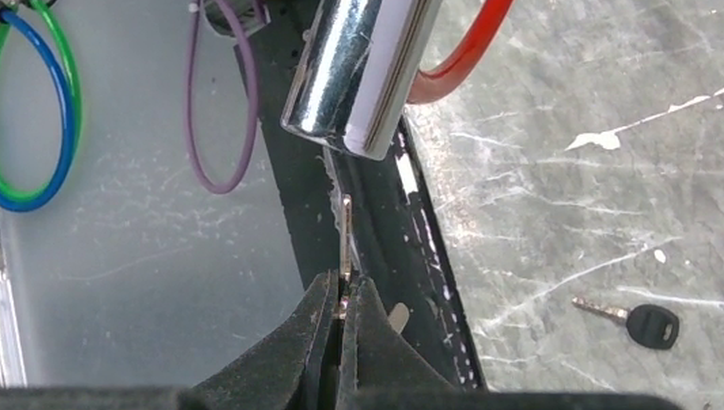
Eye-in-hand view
[request] Is point column 292, row 249 further back in the scene than point column 647, row 2?
[reply] Yes
[request] Is point column 23, row 238 further back in the scene than point column 579, row 314?
[reply] Yes
[request] From the camera, how far is point column 482, row 220?
[reply] It's about 41.8cm away.
[request] What depth would a depth sensor at the camera report for point column 569, row 152?
[reply] Somewhere near 39.3cm.
[request] What depth does the camera see point column 493, row 387 at?
[reply] Somewhere near 40.8cm.
[request] Between point column 647, row 2 and point column 493, row 387, what's the distance?
[reply] It's about 27.5cm.
